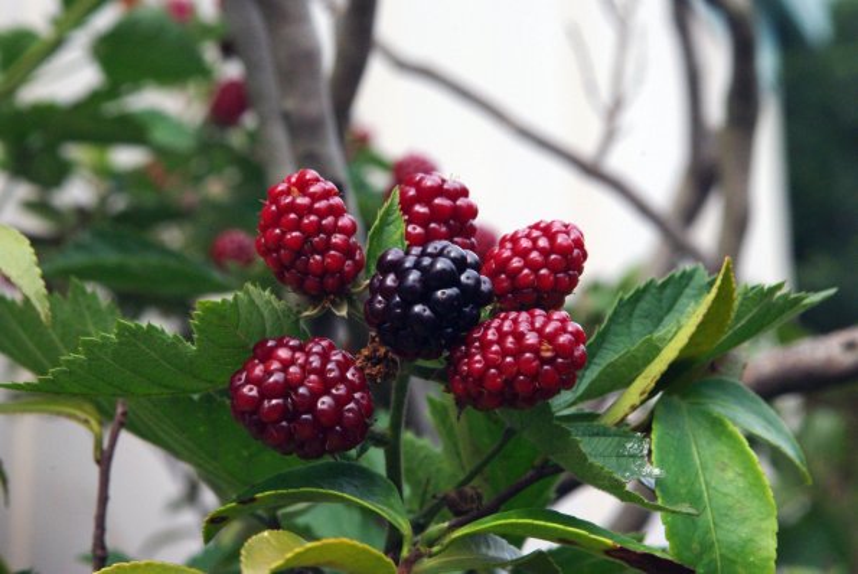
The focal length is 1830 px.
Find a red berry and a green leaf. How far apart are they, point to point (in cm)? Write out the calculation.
Red berry: pixel (516, 359), depth ≈ 28.7 cm
Green leaf: pixel (317, 491), depth ≈ 28.4 cm
Offset in the image plane ≈ 3.7 cm
Depth offset = 28.7 - 28.4 = 0.3 cm
Total distance = √(offset in the image plane² + depth offset²) = √(3.7² + 0.3²) = 3.7 cm
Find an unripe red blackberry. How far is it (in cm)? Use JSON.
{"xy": [302, 397], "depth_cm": 29.3}
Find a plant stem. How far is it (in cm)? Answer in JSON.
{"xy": [395, 447], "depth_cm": 30.8}
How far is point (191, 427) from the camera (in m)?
0.323
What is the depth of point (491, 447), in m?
0.340
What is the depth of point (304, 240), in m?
0.302
